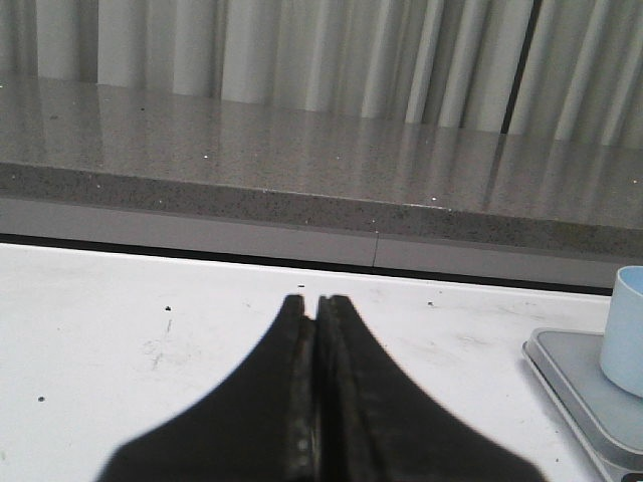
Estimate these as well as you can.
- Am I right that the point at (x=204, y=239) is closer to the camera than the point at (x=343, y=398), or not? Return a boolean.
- False
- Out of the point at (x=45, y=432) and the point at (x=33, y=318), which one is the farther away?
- The farther one is the point at (x=33, y=318).
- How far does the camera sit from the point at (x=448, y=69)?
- Depth: 46.0 in.
